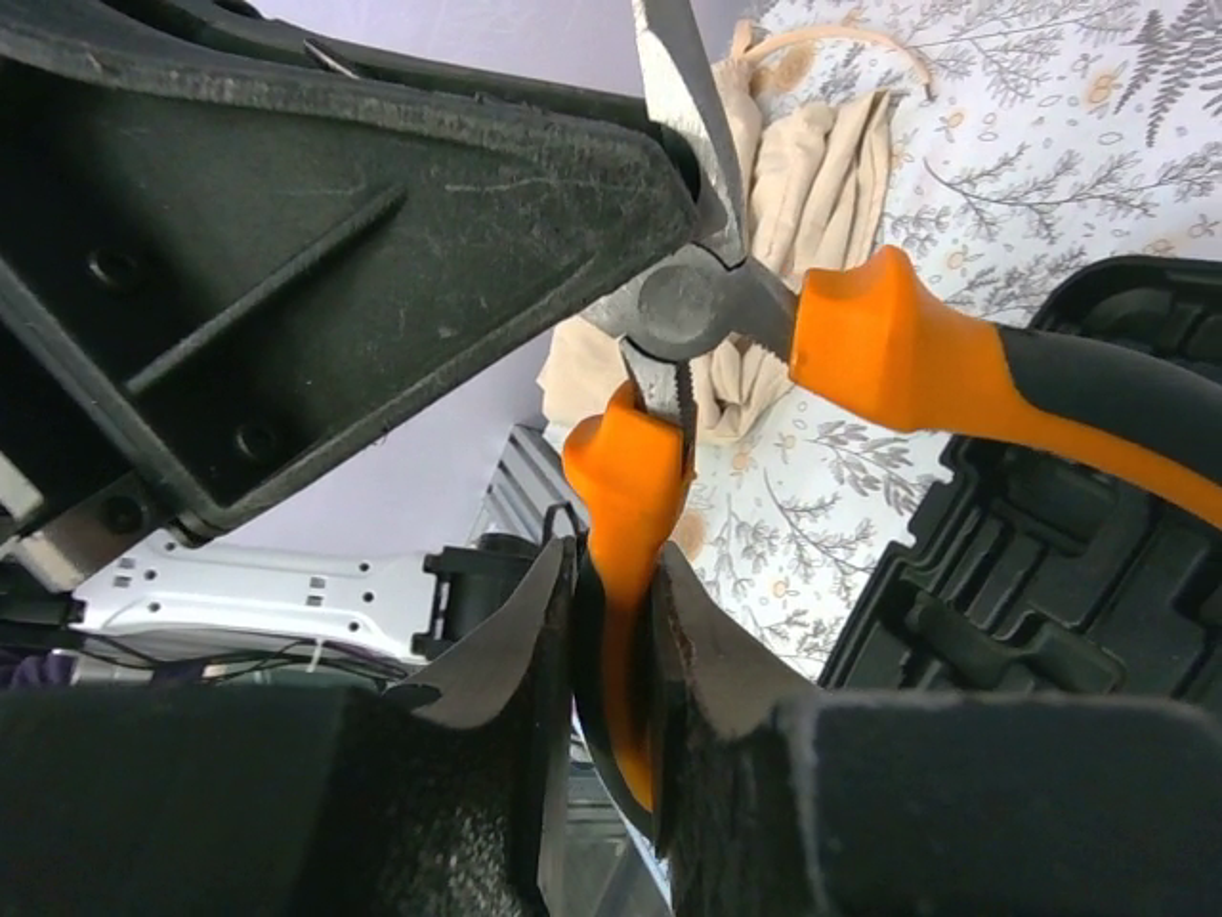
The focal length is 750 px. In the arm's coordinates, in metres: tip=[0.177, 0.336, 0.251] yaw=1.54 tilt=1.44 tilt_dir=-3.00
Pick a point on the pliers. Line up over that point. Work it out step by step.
Pliers: pixel (867, 339)
Where the gripper would land: (614, 560)
Error right in the picture ≈ 0.077 m
Error up in the picture ≈ -0.001 m
Picture right, in the arm's axes = (cos(yaw), sin(yaw)) = (cos(1.54), sin(1.54)) = (0.031, 1.000)
Picture up, in the arm's axes = (-sin(yaw), cos(yaw)) = (-1.000, 0.031)
Move = error right × picture right + error up × picture up = 0.077 × (0.031, 1.000) + (-0.001) × (-1.000, 0.031) = (0.003, 0.077) m
New position = tip + move = (0.177, 0.336) + (0.003, 0.077) = (0.180, 0.413) m
Distance to move = √(0.003² + 0.077²) = 0.077 m
Lined up already (within 0.02 m)? 0.077 ≥ 0.02, so no
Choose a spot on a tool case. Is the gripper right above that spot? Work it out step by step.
Tool case: pixel (1045, 577)
Where the gripper would land: (614, 560)
Error right in the picture ≈ -0.011 m (measured in the arm's xy plane; from this camera angle, the point appears right of the landing spot)
Error up in the picture ≈ 0.044 m (measured in the arm's xy plane; from this camera angle, the point appears below the landing spot)
Picture right, in the arm's axes = (cos(yaw), sin(yaw)) = (cos(1.54), sin(1.54)) = (0.031, 1.000)
Picture up, in the arm's axes = (-sin(yaw), cos(yaw)) = (-1.000, 0.031)
Move = error right × picture right + error up × picture up = -0.011 × (0.031, 1.000) + 0.044 × (-1.000, 0.031) = (-0.044, -0.010) m
New position = tip + move = (0.177, 0.336) + (-0.044, -0.010) = (0.133, 0.326) m
Distance to move = √((-0.044)² + (-0.010)²) = 0.045 m
Lined up (within 0.02 m)? 0.045 ≥ 0.02, so no
